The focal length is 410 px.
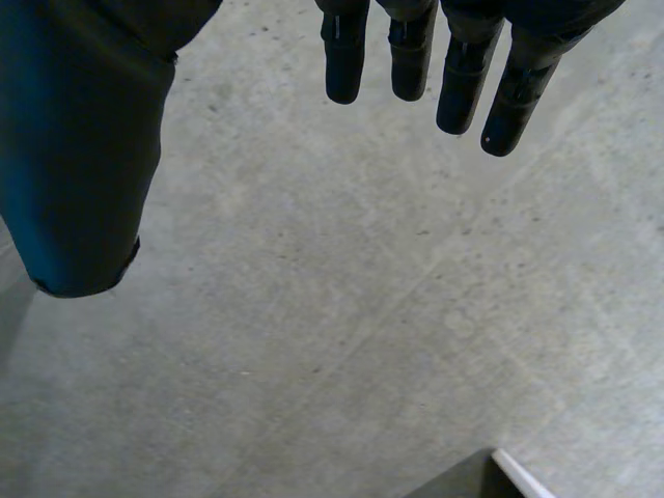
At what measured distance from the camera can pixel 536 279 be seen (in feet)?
2.783

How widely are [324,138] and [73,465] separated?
2.389ft

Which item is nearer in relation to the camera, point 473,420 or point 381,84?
point 381,84

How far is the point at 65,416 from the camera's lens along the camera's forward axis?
2.292ft

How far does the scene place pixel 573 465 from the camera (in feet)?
3.352

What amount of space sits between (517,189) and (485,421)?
52.4 centimetres

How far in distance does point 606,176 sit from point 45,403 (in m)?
1.128

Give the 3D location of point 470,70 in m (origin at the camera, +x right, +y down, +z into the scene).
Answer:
(0.042, -0.052, 0.121)

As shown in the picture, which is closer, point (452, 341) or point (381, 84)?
point (381, 84)

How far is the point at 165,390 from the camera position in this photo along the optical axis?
727mm

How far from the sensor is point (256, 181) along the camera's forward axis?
669 millimetres

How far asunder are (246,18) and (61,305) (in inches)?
21.04

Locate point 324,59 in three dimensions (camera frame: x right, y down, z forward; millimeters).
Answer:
(-7, -294, 645)

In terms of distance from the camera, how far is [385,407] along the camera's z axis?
0.845 m

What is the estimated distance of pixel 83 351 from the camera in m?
0.677

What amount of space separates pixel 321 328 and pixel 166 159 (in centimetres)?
39.6

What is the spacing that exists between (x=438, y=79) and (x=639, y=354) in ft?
2.730

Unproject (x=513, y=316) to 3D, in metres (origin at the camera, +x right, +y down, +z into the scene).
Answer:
(0.389, 0.151, 0.859)

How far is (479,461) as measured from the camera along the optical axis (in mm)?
945

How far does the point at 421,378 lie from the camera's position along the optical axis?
84.6cm

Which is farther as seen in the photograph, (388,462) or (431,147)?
(388,462)
